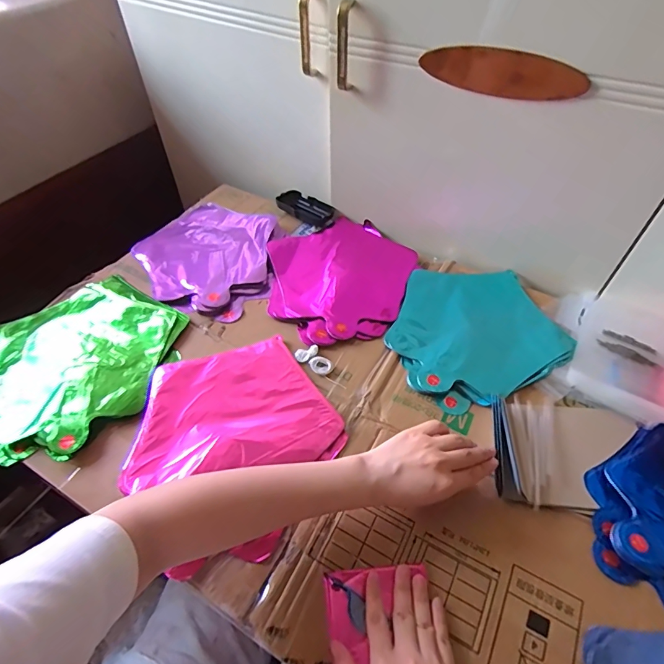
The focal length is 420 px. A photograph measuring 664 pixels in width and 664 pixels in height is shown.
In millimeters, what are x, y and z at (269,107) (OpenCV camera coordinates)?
(-157, -566, 1066)

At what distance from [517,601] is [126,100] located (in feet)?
4.486

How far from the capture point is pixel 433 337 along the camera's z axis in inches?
23.16

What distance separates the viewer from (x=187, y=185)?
118.5cm

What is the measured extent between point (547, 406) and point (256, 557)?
38.4cm

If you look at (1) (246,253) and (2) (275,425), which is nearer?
(2) (275,425)

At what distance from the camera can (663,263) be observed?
600 millimetres

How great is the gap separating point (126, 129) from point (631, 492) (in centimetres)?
141.1

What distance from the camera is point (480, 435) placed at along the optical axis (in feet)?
1.646

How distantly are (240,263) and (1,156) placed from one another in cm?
67.6

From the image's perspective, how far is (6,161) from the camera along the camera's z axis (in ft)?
3.061

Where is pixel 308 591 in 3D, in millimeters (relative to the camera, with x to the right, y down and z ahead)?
(-22, 250, 409)

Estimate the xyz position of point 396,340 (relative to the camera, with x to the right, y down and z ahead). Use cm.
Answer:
(9.0, 1.3, 59.1)

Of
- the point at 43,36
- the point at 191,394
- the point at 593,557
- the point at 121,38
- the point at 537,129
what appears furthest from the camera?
the point at 121,38

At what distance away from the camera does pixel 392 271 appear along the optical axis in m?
0.684

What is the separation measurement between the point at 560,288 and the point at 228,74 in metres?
0.885

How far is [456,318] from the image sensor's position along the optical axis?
0.610 meters

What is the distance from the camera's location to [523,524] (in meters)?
0.440

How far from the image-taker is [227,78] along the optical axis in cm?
101.5

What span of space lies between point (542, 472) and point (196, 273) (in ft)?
1.836

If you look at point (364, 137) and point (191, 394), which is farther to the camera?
point (364, 137)

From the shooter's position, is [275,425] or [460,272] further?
[460,272]

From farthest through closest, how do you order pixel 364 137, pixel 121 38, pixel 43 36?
1. pixel 121 38
2. pixel 43 36
3. pixel 364 137
